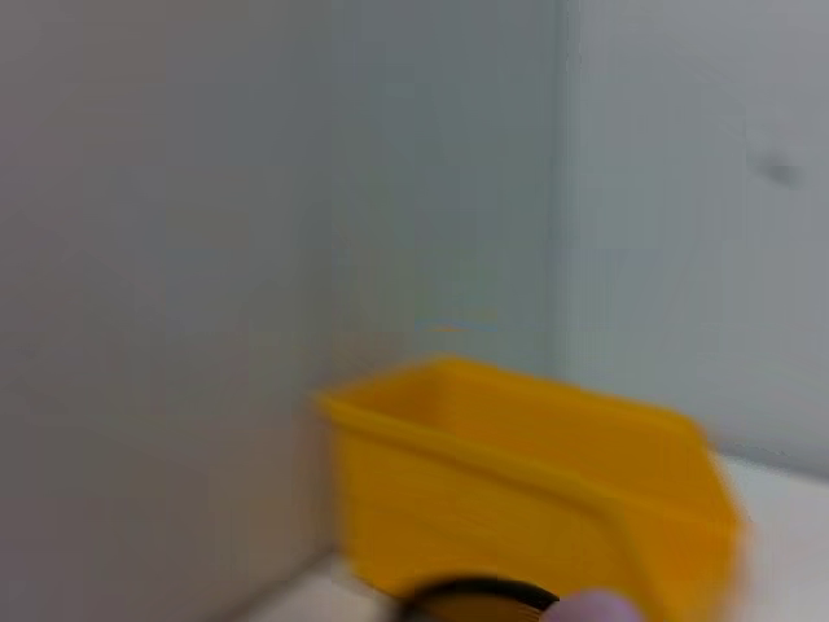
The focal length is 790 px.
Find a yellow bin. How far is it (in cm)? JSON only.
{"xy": [476, 467], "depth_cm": 44.2}
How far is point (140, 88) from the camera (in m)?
0.41
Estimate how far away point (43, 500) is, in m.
0.40
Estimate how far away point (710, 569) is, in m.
0.52
